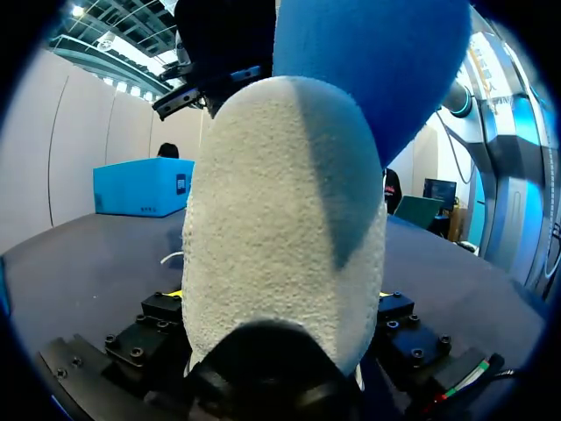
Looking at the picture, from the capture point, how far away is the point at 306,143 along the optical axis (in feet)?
0.15

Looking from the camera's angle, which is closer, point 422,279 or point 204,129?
point 422,279

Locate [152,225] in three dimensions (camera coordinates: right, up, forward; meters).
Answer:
(-0.253, -0.023, 0.311)

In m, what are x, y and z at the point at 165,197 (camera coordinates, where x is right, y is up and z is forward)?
(-0.272, 0.040, 0.383)

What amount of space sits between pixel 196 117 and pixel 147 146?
882mm

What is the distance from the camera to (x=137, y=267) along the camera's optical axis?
160 mm

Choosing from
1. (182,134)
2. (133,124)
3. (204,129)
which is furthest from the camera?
(204,129)

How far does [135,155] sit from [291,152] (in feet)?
8.23

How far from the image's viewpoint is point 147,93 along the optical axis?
3239 mm

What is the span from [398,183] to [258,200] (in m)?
1.55

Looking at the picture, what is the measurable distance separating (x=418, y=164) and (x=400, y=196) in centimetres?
141.6

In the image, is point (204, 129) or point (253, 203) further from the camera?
point (204, 129)

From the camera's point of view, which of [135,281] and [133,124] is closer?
[135,281]

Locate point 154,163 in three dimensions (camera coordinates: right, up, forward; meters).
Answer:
(-0.281, 0.116, 0.341)

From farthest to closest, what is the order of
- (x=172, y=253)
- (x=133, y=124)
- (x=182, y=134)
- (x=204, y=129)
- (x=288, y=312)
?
(x=204, y=129), (x=182, y=134), (x=133, y=124), (x=172, y=253), (x=288, y=312)

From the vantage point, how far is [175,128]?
2.15m

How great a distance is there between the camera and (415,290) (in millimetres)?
140

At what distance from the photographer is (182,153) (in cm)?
237.0

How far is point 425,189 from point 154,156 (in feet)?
12.47

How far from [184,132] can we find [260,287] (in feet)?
9.50

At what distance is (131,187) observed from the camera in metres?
0.35

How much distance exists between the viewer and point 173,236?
0.27 metres

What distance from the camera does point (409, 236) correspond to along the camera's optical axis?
1.036 feet
